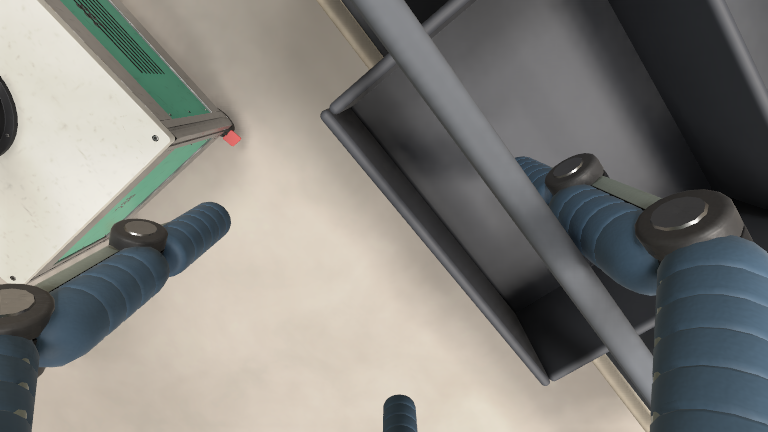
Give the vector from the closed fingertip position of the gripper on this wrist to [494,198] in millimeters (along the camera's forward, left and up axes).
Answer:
(13, -55, 34)

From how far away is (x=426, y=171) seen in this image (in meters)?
0.174

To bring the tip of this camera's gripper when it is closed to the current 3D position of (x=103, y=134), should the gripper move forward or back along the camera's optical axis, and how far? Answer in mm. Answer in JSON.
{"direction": "forward", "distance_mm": 490}

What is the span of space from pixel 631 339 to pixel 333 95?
91.5 centimetres

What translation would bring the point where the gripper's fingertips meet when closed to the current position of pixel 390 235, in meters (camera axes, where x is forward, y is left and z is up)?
(0.882, -0.021, -0.028)

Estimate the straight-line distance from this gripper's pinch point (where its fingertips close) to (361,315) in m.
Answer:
1.009

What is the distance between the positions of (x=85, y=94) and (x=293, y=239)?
0.559m

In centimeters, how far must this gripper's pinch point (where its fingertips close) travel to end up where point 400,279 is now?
94.1

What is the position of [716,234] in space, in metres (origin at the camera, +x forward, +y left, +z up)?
(0.061, -0.053, -0.003)

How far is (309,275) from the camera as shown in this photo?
1.095m

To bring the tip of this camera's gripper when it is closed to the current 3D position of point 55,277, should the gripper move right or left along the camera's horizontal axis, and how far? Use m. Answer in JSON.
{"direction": "left", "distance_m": 0.076}

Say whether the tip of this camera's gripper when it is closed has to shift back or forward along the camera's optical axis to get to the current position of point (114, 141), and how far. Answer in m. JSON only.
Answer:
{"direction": "forward", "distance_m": 0.493}

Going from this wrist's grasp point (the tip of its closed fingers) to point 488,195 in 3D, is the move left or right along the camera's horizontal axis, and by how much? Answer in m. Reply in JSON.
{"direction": "right", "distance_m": 0.052}

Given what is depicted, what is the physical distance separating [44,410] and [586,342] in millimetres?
1790

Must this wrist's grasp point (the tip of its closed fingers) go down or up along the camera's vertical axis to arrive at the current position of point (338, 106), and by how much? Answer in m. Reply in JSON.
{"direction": "up", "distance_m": 0.061}

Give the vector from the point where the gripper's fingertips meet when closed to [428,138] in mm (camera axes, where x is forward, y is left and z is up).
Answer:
(4, -23, 61)

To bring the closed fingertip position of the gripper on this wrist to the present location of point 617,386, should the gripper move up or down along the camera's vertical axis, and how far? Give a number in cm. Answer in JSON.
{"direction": "down", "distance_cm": 10.0}

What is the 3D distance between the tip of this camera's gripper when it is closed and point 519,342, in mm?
64

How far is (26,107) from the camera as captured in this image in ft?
2.111

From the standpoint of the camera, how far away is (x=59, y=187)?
2.261 ft
